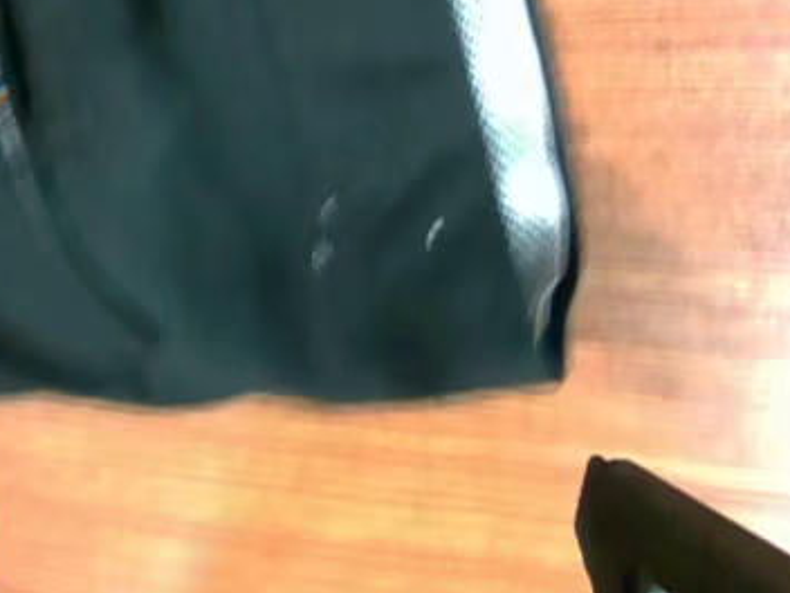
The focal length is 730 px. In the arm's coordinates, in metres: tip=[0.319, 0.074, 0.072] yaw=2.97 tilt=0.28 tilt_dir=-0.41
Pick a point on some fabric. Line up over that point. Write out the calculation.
Fabric: pixel (50, 124)
Going straight down, the gripper lands at: (391, 257)
Error right in the picture ≈ -0.086 m
Error up in the picture ≈ 0.025 m
Picture right, in the arm's axes = (cos(yaw), sin(yaw)) = (cos(2.97), sin(2.97)) = (-0.985, 0.171)
Picture up, in the arm's axes = (-sin(yaw), cos(yaw)) = (-0.171, -0.985)
Move = error right × picture right + error up × picture up = -0.086 × (-0.985, 0.171) + 0.025 × (-0.171, -0.985) = (0.080, -0.039) m
Goal = tip + move = (0.319, 0.074) + (0.080, -0.039) = (0.399, 0.035) m
Length of the move = √(0.080² + (-0.039)²) = 0.089 m
Lined up already (within 0.02 m)? 0.089 ≥ 0.02, so no
